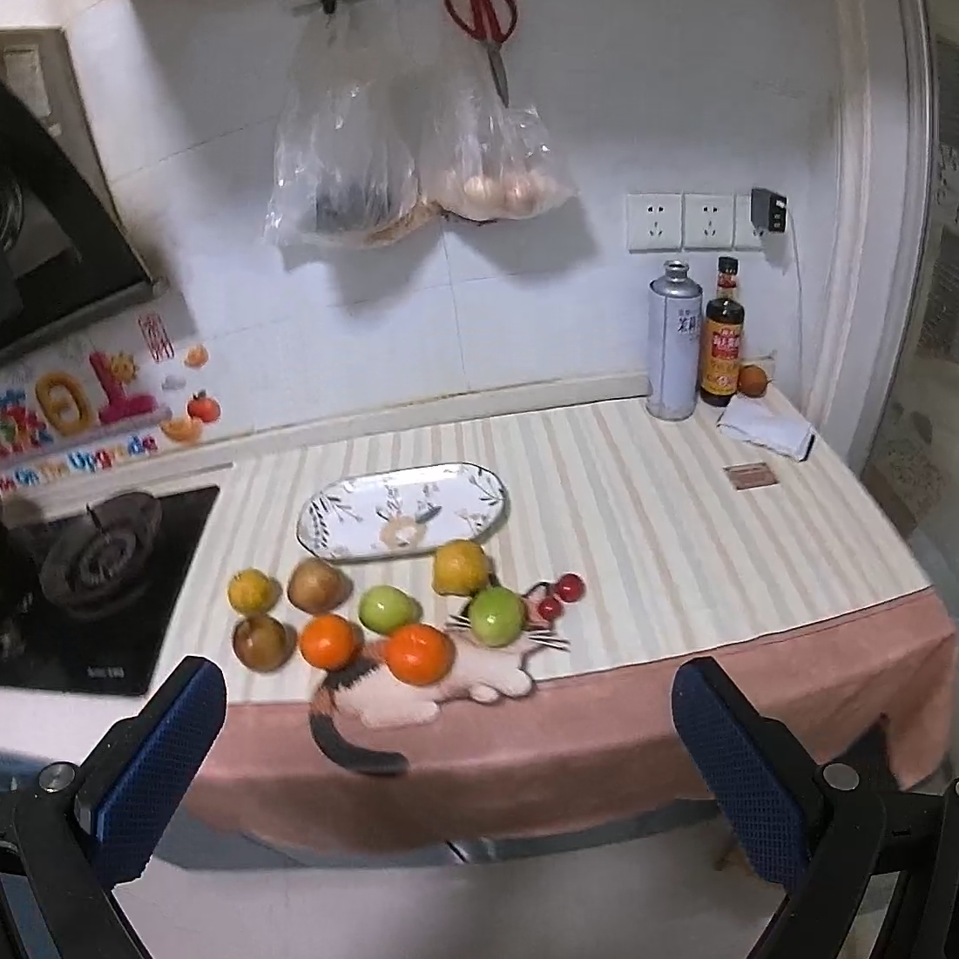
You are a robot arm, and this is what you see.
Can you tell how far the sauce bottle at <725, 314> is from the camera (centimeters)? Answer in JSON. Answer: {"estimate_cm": 69.3}
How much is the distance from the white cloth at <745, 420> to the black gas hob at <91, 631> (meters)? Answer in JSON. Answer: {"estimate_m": 1.032}
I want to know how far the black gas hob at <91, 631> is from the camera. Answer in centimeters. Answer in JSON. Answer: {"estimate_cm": 64.6}
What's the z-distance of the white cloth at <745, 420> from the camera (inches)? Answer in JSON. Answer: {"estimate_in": 28.9}
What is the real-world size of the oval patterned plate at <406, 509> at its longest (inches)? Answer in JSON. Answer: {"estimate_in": 11.1}
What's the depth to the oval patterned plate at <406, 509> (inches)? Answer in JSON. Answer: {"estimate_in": 28.6}
